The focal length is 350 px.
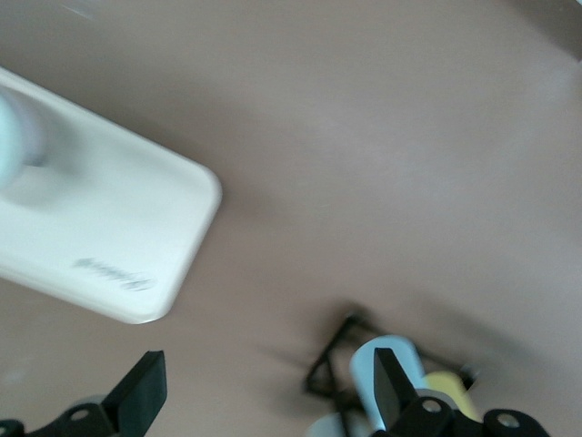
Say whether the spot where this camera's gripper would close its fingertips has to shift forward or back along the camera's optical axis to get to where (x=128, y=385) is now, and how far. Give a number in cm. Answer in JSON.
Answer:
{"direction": "back", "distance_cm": 4.4}

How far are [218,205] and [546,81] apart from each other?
41.4cm

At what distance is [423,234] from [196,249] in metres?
0.29

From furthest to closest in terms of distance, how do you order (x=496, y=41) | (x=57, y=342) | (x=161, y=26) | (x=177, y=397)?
(x=177, y=397), (x=57, y=342), (x=496, y=41), (x=161, y=26)

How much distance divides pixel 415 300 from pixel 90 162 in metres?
0.44

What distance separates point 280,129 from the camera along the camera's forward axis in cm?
40.2

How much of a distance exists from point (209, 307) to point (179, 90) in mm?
267

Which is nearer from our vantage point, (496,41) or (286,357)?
(496,41)

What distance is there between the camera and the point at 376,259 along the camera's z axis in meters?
0.46

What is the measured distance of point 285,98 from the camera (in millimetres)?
392

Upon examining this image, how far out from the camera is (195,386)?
497mm

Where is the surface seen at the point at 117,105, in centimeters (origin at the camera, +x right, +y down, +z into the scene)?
(-19.0, -12.7, 37.8)

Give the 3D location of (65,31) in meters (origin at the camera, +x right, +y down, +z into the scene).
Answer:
(-0.230, -0.192, 0.352)

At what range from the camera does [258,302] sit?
46.6cm

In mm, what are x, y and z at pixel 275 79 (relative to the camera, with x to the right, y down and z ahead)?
(-20, -156, 385)

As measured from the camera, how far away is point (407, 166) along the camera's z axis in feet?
1.41

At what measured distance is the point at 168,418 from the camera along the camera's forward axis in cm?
50.9

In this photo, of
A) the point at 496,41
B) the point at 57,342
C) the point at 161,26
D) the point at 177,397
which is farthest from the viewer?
the point at 177,397

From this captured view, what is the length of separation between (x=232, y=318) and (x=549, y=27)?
1.682 feet

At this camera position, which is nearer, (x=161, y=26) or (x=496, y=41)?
(x=161, y=26)

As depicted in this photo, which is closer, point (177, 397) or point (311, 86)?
point (311, 86)

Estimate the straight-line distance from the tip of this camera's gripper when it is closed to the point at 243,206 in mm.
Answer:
278

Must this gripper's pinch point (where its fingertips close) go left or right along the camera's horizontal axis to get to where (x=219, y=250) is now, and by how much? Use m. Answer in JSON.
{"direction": "left", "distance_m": 0.082}

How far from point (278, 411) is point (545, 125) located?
529 millimetres

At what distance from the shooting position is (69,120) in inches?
14.79

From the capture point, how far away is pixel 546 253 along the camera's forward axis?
0.48 meters

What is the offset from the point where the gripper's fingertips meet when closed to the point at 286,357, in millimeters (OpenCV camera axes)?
(1, 128, 332)
